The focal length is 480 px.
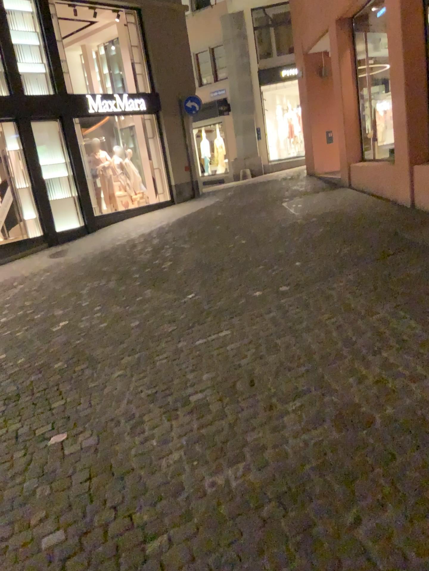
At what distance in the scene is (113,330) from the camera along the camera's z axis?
15.3ft

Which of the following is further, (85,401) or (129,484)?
(85,401)

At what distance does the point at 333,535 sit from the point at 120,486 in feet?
3.38

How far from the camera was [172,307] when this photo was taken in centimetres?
486

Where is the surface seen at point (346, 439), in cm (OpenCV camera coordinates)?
(61, 74, 219)

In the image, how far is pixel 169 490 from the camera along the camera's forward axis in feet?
6.99

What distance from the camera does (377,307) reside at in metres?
3.57

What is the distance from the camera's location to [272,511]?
6.14ft

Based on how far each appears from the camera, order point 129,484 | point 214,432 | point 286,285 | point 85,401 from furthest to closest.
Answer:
point 286,285 > point 85,401 > point 214,432 > point 129,484

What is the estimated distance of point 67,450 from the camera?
2689 mm

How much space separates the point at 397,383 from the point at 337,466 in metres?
0.71

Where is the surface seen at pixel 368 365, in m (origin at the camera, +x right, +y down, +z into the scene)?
(0.91, 0.51, 2.80)

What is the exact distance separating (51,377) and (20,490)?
1.52 m

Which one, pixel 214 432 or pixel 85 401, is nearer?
pixel 214 432

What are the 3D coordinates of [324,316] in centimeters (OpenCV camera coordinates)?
(85, 29, 366)

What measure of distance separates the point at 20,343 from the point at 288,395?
3.34 m

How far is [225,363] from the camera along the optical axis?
3.32m

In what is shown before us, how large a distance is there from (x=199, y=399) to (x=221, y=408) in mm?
218

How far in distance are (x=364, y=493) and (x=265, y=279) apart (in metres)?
3.16

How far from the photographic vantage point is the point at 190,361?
11.5 feet

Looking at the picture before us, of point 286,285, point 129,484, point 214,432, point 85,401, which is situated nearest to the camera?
point 129,484

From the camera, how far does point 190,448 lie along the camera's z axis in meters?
2.42
